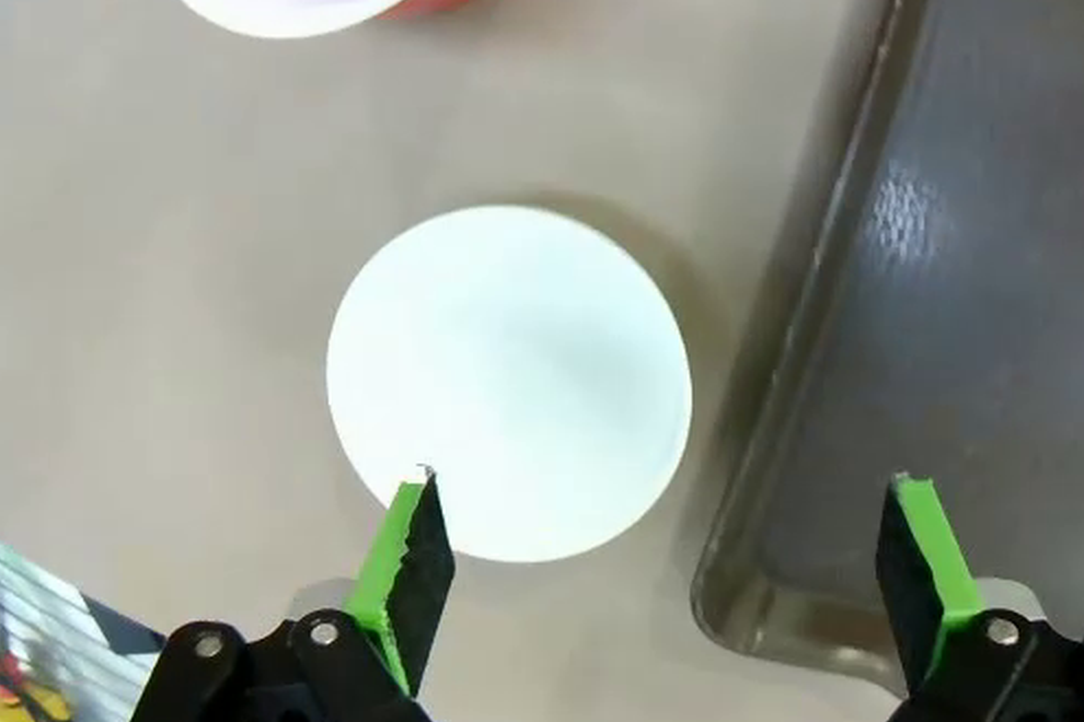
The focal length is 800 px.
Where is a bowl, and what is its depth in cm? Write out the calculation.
Position in the image: (509, 377)
Edge pixels: (355, 277), (668, 483)
Apparent size = √((668 − 355)² + (483 − 277)²) = 375 px
Real size ≈ 11.3 cm
Depth = focal length × real size / apparent size = 800 × 11.3 / 375 = 24.1 cm
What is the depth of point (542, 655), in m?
0.311
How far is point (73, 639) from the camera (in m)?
0.499
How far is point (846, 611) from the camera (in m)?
0.298
